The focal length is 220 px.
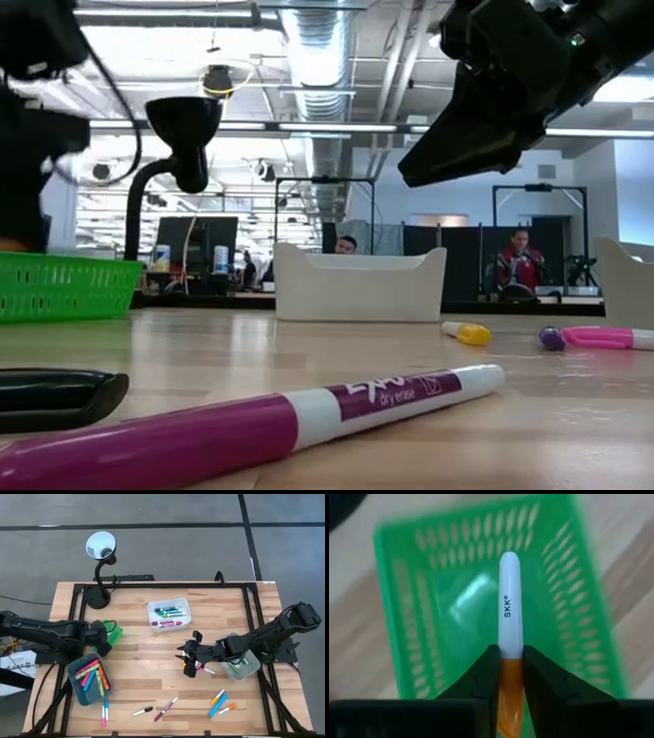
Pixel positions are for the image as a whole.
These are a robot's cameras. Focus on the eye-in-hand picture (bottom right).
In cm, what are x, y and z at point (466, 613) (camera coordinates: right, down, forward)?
(-1.9, -0.2, 17.2)

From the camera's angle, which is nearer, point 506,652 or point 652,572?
point 506,652

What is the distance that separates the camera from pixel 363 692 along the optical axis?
16.7 cm

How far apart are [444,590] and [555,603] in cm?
8.8

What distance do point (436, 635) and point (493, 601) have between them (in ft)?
0.169

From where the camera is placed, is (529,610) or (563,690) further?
(529,610)

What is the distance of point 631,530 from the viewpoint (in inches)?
6.96

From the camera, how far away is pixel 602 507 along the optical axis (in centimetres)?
17.9

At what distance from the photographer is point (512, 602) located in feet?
0.347

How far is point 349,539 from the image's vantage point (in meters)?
0.180

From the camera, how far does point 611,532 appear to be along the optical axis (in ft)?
0.580

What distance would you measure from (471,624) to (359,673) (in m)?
0.095

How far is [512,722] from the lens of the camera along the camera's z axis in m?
0.093

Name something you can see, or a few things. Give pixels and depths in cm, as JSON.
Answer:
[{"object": "green tray", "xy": [444, 609], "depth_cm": 17.2}]

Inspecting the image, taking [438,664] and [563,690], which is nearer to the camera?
[563,690]

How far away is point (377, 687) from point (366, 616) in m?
0.057

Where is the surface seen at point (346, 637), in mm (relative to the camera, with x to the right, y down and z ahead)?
(-114, 17, 172)

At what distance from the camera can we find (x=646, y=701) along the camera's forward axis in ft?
0.119
